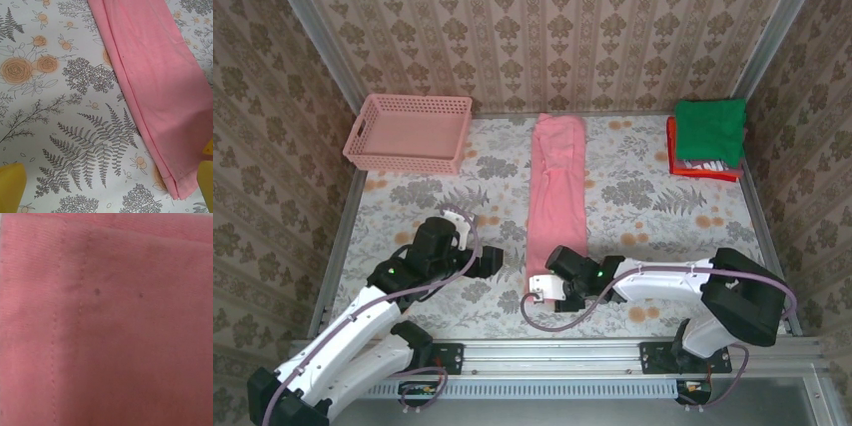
How far would I have to move to get from the spot at pixel x=16, y=410 to the pink t-shirt at pixel x=162, y=347 in a straight line? I need it in m. Roughly is fine. 0.05 m.
Please estimate how far the spot at pixel x=32, y=381 lies from the spot at pixel x=127, y=238. I need it in m. Roughly is fine. 0.05 m.
What depth would a depth sensor at the camera report for the pink t-shirt at pixel x=162, y=347? I need it in m. Roughly is fine. 0.11 m.
Give me the depth of the spot at pixel x=127, y=238. I need it in m. Roughly is fine. 0.10 m.
i need the depth for the spot at pixel x=123, y=260
I need it in m. Roughly is fine. 0.10 m.
distance camera the spot at pixel x=16, y=410
I need it in m. Roughly is fine. 0.09 m.
Estimate the real-world distance between the spot at pixel x=119, y=214 and the spot at pixel x=124, y=323. I need it in m. Roughly is fine. 0.03 m.
Estimate the distance that separates the spot at pixel x=123, y=260 and the spot at pixel x=100, y=356. I need it in m. Roughly is fine. 0.03 m.
